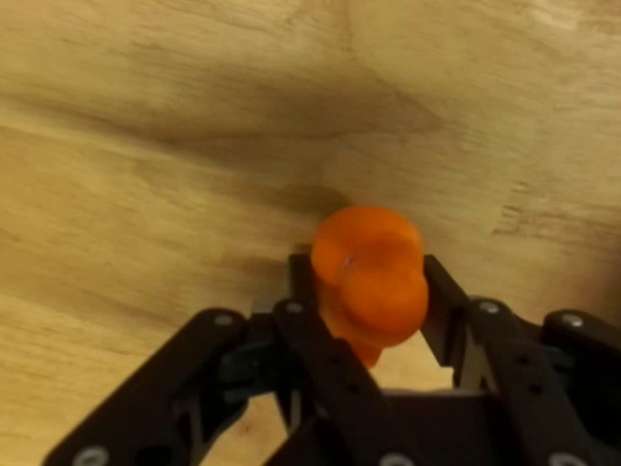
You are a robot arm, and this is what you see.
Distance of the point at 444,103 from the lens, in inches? Its depth is about 6.8 inches.
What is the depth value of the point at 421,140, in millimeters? About 175 millimeters.
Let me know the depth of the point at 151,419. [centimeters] I'd say 8.4 centimeters.
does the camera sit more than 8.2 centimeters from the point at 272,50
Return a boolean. True
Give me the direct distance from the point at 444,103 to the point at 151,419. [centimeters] ~14.1 centimeters
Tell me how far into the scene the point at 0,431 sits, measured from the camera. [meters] Depth: 0.201 meters.
